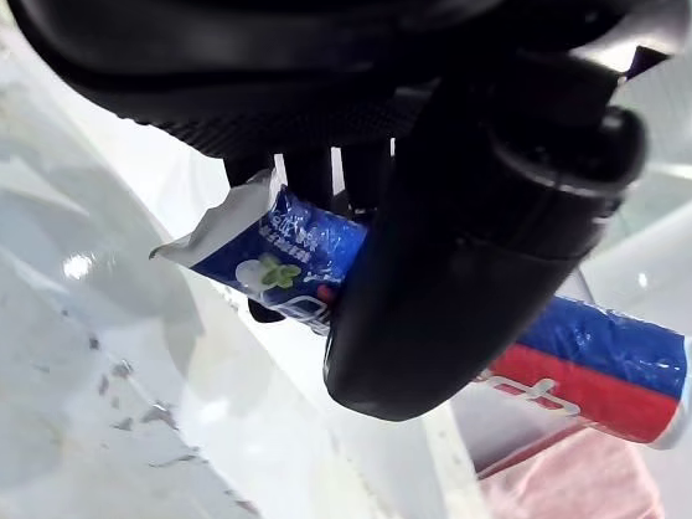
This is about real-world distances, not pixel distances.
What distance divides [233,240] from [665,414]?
0.345 ft

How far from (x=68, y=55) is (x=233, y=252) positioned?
50 millimetres

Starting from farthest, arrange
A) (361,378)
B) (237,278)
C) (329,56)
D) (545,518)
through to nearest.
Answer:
1. (545,518)
2. (237,278)
3. (361,378)
4. (329,56)

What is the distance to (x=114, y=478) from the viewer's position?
11.4 cm

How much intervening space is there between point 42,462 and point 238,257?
0.088m

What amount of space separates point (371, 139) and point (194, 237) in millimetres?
52

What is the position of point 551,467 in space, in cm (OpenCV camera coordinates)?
(37.1, 37.7, 67.6)

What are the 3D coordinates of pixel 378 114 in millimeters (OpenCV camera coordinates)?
(5, -23, 61)

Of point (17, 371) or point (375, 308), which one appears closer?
point (375, 308)

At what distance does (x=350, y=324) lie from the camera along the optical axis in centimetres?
6.9

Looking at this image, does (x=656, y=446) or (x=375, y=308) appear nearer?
(x=375, y=308)

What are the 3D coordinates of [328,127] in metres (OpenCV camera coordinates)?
(-0.003, -0.022, 0.064)

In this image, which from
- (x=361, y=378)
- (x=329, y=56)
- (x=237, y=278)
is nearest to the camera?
(x=329, y=56)

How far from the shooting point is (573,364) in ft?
0.276

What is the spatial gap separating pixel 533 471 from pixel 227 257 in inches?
30.99

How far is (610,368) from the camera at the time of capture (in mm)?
83

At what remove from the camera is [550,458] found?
0.671 m

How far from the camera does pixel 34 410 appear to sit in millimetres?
105

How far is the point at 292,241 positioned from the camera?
93 millimetres

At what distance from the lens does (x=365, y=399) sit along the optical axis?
0.074 meters

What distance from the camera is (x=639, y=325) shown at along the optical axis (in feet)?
0.290
